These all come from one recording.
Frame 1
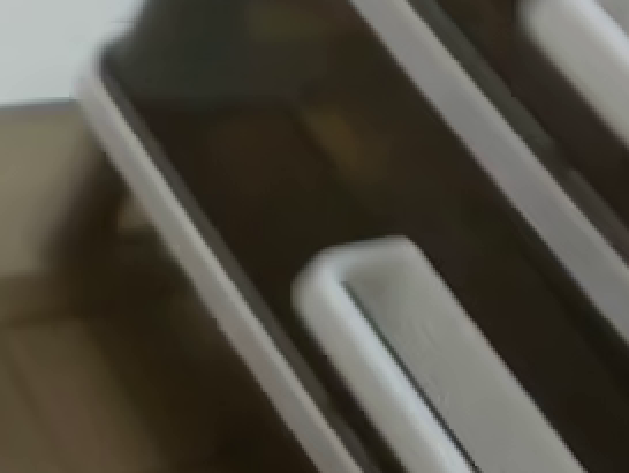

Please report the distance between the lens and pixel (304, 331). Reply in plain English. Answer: It's about 38 cm away.
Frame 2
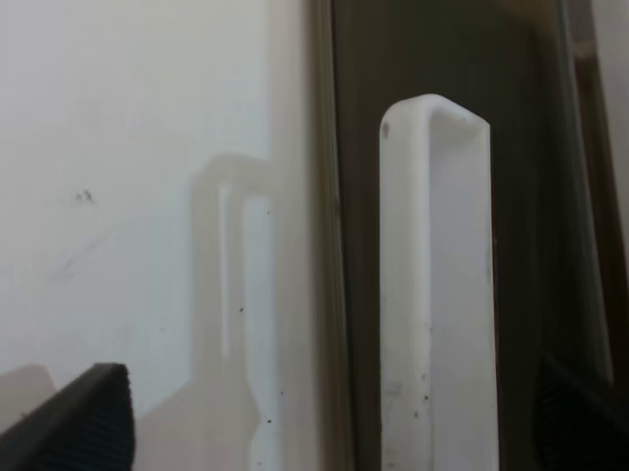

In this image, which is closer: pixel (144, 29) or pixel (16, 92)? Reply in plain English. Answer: pixel (16, 92)
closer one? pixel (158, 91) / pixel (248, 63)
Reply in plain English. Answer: That would be pixel (158, 91).
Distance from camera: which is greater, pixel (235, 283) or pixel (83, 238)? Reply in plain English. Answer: That would be pixel (235, 283).
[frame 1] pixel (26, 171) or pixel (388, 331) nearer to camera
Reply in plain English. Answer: I'd say pixel (388, 331).
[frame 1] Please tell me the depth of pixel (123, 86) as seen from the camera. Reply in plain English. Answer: Somewhere near 41 cm.
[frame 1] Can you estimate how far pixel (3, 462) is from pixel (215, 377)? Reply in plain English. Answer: Roughly 9 cm in a straight line.
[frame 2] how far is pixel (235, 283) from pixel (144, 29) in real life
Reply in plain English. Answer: About 7 cm.
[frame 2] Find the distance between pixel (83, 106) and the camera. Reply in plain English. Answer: About 15 cm.
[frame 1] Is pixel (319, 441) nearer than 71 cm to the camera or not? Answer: Yes.
